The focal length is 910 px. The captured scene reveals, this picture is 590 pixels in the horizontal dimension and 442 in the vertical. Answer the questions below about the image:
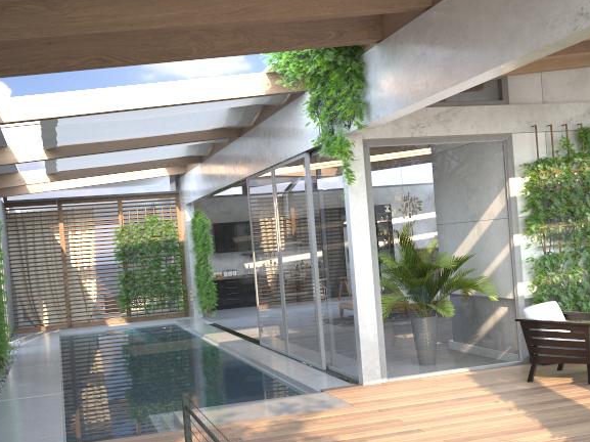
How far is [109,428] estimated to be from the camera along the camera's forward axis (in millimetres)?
9031

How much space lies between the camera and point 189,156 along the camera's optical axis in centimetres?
1914

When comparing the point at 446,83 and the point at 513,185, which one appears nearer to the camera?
the point at 446,83

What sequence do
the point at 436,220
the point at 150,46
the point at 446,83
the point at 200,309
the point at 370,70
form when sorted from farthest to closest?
1. the point at 200,309
2. the point at 436,220
3. the point at 370,70
4. the point at 150,46
5. the point at 446,83

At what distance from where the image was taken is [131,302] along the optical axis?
2233 centimetres

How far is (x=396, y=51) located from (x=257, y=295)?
732cm

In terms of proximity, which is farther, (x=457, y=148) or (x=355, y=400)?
(x=457, y=148)

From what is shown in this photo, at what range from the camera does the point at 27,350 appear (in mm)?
17134

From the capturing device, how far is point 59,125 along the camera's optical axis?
12.7 metres

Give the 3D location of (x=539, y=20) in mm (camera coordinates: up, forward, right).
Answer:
(1272, 5728, 1555)

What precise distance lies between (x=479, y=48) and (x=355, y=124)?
8.16 feet

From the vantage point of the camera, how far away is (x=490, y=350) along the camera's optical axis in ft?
33.3

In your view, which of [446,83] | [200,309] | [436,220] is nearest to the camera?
[446,83]

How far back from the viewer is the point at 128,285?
22316 mm

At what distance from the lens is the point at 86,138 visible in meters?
13.5

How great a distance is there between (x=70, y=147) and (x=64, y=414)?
5556 millimetres

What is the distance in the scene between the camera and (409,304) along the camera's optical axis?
9939 millimetres

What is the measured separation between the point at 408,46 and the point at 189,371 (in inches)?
257

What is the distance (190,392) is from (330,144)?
3.47 metres

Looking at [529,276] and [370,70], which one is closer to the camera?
[370,70]

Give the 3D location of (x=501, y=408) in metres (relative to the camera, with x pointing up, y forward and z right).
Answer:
(-1.64, 7.80, 1.81)

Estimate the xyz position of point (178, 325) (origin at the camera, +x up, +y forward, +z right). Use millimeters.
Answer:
(-2393, 20805, -2646)

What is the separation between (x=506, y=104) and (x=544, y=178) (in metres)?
0.95
